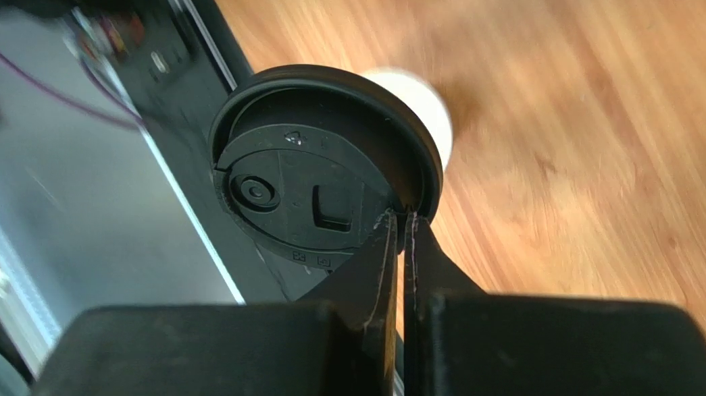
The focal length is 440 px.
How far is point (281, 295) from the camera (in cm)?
47.5
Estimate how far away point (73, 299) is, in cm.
60.2
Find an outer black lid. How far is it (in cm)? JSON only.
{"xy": [325, 152], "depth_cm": 13.8}
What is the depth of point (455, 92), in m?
0.37
